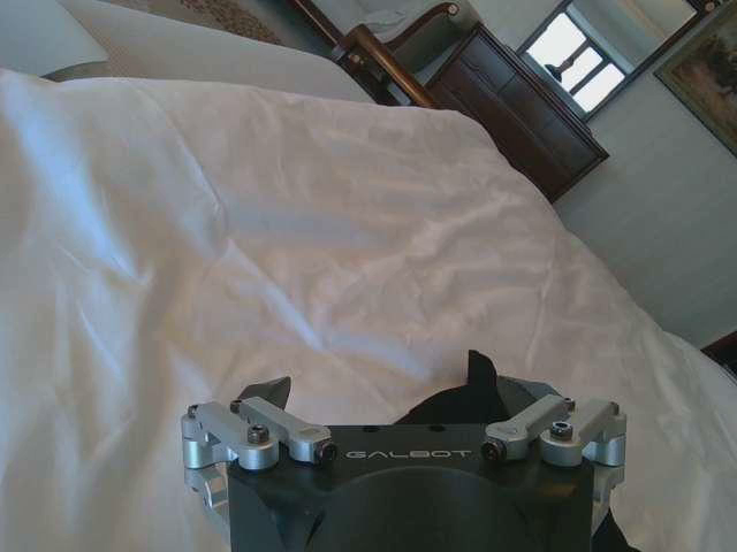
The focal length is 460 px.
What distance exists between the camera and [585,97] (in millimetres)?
3014

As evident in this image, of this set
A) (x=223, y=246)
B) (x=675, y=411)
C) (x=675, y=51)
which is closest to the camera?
(x=223, y=246)

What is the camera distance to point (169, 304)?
0.27 metres

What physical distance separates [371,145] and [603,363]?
53.8 centimetres

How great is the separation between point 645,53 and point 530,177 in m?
1.05

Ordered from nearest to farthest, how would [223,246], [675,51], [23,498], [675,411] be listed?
[23,498] < [223,246] < [675,411] < [675,51]

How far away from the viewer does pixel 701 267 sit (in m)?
3.09

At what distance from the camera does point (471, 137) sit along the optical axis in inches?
52.60

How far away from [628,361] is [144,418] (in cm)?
91.7

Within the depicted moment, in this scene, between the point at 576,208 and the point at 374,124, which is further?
the point at 576,208

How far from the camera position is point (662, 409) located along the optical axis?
0.84 metres

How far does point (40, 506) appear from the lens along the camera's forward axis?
17.0cm

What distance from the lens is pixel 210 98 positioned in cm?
38.7

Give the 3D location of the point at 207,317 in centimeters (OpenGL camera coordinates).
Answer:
(-10.3, -2.3, -28.7)

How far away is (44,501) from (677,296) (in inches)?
149.81

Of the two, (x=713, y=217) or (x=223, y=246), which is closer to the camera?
(x=223, y=246)

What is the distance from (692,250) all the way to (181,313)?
11.966 ft

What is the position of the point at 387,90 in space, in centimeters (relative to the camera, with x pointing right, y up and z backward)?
(10.7, 119.6, -282.3)

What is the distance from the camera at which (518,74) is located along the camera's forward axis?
272.8cm

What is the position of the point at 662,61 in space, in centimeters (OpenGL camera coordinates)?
(182.7, 138.0, -281.6)

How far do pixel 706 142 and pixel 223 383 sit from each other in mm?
3555

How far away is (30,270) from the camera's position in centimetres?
22.0

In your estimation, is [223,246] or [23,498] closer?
[23,498]
